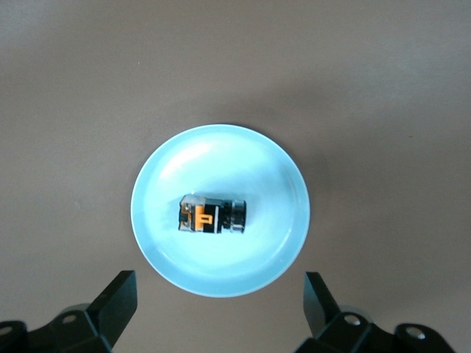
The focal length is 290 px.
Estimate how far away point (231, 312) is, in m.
0.334
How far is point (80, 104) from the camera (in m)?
0.293
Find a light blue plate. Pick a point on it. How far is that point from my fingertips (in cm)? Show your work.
Where the fingertips would meet: pixel (219, 287), depth: about 16.4 cm
Light blue plate: pixel (224, 162), depth: about 29.6 cm
Forward = object depth - fingertip depth = 29.6 - 16.4 = 13.2 cm
Right of the fingertips: about -0.3 cm
Down from the fingertips: about -8.0 cm
Total distance = sqrt(forward^2 + right^2 + down^2) = sqrt(13.2^2 + (-0.3)^2 + (-8.0)^2) = 15.4 cm
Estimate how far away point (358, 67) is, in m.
0.290
